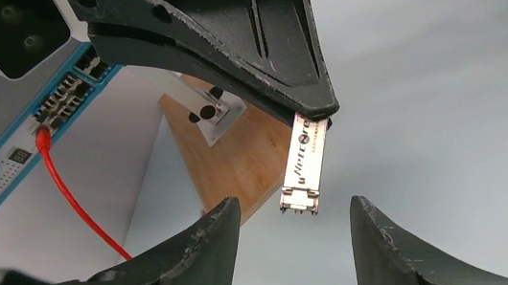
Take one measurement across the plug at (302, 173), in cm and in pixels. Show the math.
True span ≈ 4.0 cm
Opposite edges: (298, 211), (309, 119)
Apparent span = √((309 − 298)² + (211 − 119)²) = 93 px
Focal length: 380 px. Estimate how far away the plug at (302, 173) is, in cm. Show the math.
Depth = focal length × true span ÷ apparent span = 380 × 4.0 ÷ 93 = 16.3 cm
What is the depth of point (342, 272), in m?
0.449
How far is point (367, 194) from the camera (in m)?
0.473
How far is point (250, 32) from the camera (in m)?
0.167
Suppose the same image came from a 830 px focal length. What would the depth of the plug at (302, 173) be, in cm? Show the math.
Depth = focal length × true span ÷ apparent span = 830 × 4.0 ÷ 93 = 35.7 cm
